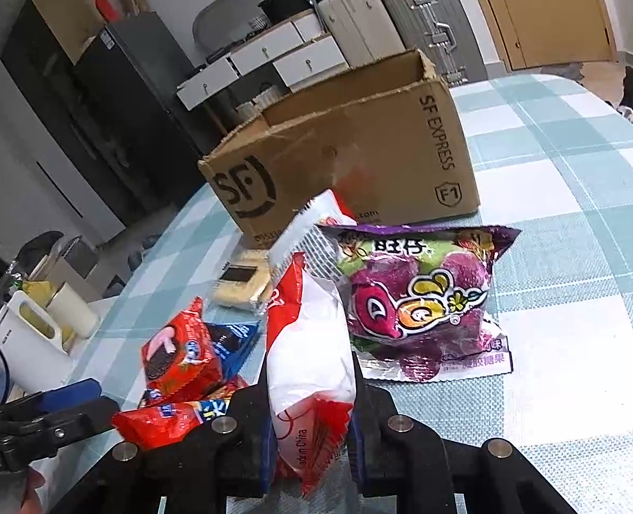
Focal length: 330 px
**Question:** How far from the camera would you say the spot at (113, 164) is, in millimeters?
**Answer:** 2512 mm

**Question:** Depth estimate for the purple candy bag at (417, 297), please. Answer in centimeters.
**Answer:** 14.5 cm

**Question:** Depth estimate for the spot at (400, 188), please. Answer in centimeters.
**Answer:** 24.1 cm

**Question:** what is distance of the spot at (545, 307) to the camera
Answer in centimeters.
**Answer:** 15.4 cm

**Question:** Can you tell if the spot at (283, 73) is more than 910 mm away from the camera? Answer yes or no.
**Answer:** yes

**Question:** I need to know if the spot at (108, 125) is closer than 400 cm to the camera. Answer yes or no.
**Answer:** yes

